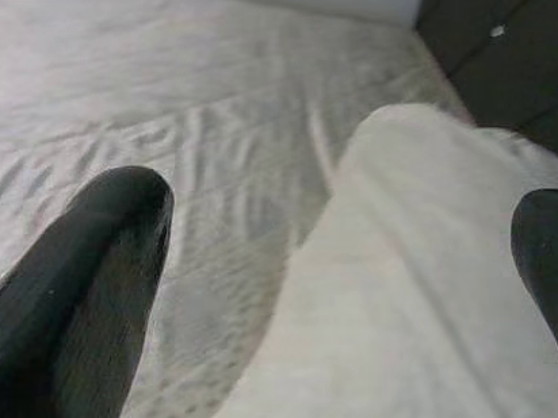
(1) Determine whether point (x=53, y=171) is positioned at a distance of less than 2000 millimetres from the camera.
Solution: Yes
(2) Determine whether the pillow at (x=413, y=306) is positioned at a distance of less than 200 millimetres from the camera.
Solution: No
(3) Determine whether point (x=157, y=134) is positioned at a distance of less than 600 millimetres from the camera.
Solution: No
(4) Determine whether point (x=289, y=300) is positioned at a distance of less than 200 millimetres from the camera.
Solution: No
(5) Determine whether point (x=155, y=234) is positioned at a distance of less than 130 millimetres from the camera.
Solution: Yes
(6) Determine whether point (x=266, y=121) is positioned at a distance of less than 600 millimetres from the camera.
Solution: No
